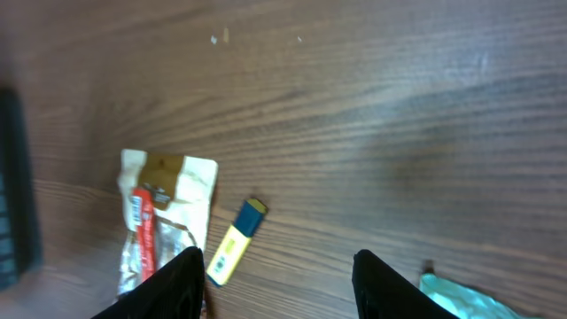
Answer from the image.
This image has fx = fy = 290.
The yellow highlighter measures 2.6 centimetres across.
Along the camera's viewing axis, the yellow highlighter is 29.7 centimetres out.
